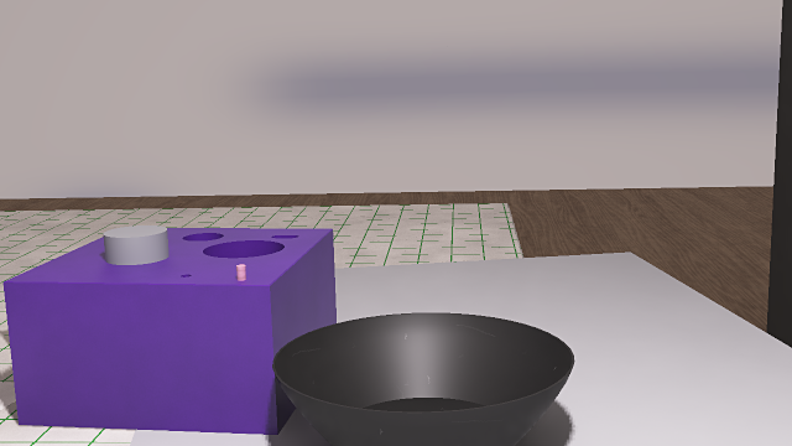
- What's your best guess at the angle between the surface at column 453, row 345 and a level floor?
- 57 degrees.
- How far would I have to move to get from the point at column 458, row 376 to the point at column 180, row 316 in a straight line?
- 14.4 centimeters.
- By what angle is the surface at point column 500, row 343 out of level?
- 59 degrees.
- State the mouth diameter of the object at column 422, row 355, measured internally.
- 13.5 centimeters.
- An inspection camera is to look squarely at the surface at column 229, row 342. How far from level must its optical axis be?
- 0 degrees.
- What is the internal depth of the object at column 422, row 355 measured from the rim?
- 3.7 centimeters.
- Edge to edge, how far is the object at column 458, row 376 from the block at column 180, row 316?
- 0.5 centimeters.
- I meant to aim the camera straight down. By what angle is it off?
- 79 degrees.
